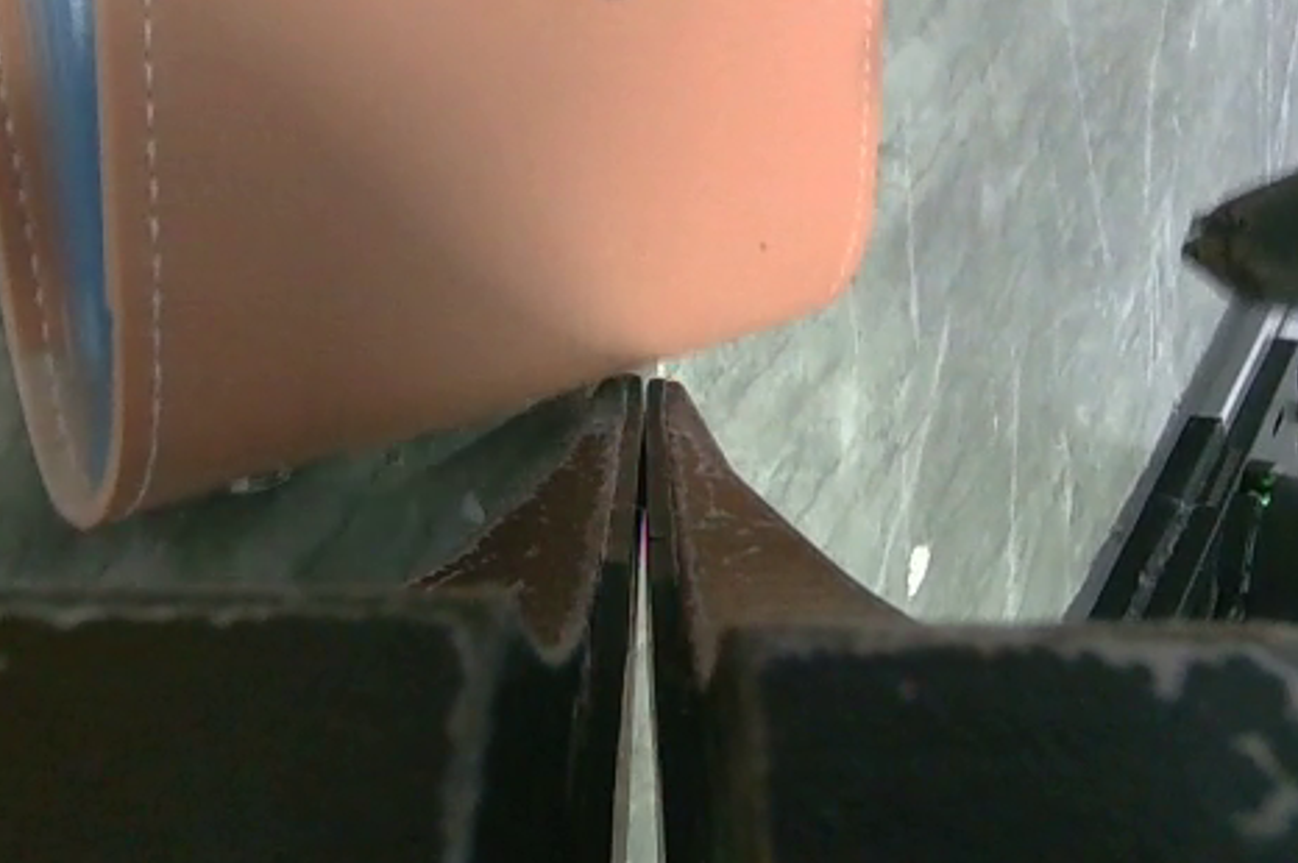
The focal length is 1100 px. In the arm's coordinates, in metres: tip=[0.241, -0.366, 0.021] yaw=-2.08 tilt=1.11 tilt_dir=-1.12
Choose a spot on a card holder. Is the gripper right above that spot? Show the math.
Card holder: pixel (416, 1)
Spot straight below the gripper: (610, 400)
Gap right in the picture ≈ -0.052 m
Gap up in the picture ≈ 0.046 m
Picture right, in the arm's axes = (cos(yaw), sin(yaw)) = (cos(-2.08), sin(-2.08)) = (-0.487, -0.873)
Picture up, in the arm's axes = (-sin(yaw), cos(yaw)) = (0.873, -0.487)
Move = gap right · picture right + gap up · picture up = -0.052 · (-0.487, -0.873) + 0.046 · (0.873, -0.487) = (0.065, 0.023) m
Target = tip + move = (0.241, -0.366) + (0.065, 0.023) = (0.306, -0.343) m
Length of the move = √(0.065² + 0.023²) = 0.069 m
Lined up (within 0.02 m)? 0.069 ≥ 0.02, so no
